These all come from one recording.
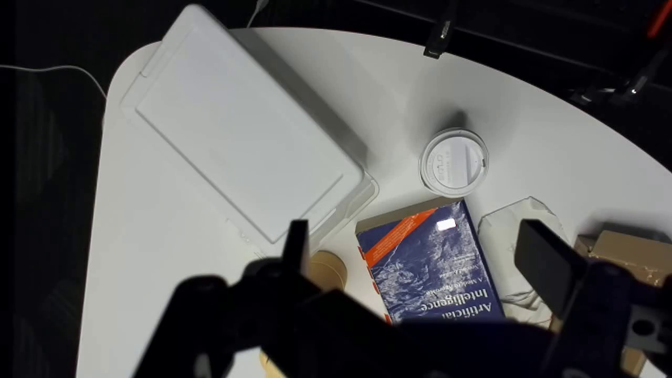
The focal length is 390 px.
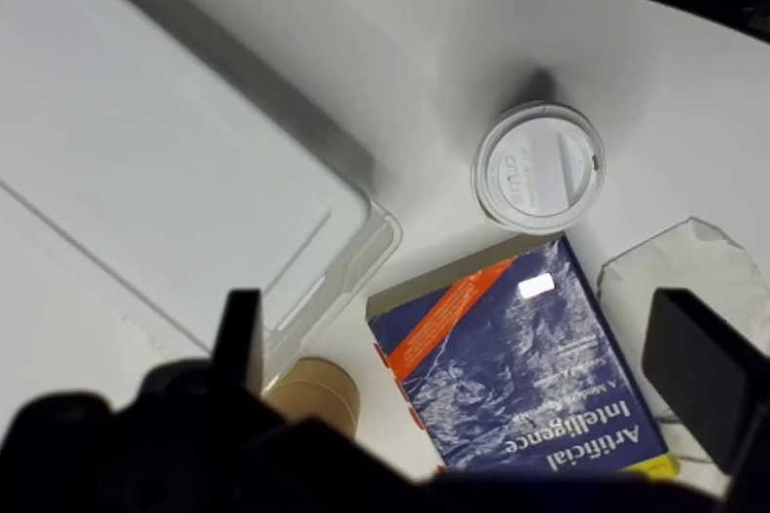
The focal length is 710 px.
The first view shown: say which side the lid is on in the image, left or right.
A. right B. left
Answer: A
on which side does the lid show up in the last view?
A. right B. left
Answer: B
